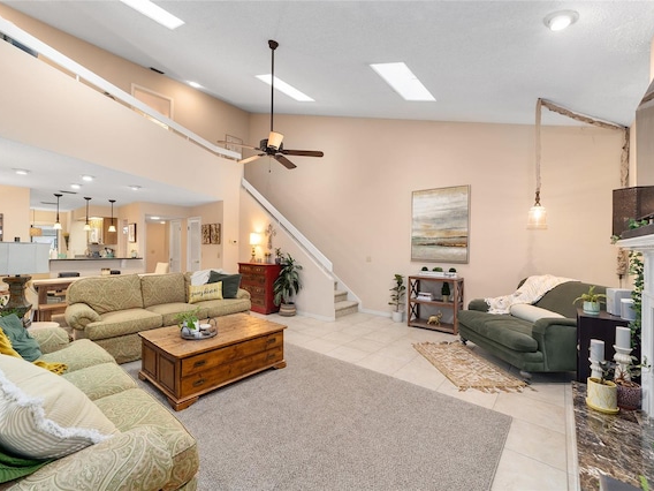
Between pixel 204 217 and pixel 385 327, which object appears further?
pixel 204 217

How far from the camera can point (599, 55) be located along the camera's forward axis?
104 inches

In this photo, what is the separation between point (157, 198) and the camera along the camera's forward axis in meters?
6.76

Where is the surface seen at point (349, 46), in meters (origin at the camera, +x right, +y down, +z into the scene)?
(0.23, -2.13, 3.28)

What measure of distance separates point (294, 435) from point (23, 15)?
301 inches

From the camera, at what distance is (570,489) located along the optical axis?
185cm

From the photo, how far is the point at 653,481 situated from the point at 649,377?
0.87 meters

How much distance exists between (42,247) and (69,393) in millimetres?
2123

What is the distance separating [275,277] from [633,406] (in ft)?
17.1

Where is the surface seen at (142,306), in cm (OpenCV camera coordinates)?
(-263, 86, 421)

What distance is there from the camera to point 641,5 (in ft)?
6.84

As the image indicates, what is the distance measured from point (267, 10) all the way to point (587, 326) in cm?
429

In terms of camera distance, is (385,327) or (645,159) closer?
(645,159)

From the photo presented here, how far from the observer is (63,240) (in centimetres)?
979

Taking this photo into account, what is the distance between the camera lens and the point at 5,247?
7.93ft

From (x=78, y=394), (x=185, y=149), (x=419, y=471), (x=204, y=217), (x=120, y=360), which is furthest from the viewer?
(x=204, y=217)

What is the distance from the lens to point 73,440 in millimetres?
1069

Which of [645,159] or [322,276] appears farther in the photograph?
[322,276]

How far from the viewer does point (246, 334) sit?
317 cm

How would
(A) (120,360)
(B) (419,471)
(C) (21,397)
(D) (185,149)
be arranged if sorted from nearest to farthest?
(C) (21,397) → (B) (419,471) → (A) (120,360) → (D) (185,149)

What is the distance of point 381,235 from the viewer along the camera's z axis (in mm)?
6169

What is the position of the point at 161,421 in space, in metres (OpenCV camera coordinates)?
(-0.87, 0.92, 1.56)

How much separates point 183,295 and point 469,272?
472 cm
